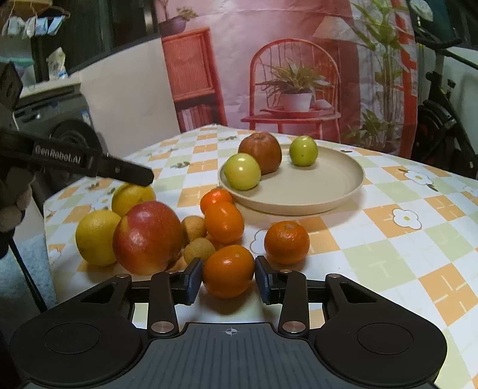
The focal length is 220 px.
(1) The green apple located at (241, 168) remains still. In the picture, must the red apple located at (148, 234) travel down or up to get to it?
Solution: up
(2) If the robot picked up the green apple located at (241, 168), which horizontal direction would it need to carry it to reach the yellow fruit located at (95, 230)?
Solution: left
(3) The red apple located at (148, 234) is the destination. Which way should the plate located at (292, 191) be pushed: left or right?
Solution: left
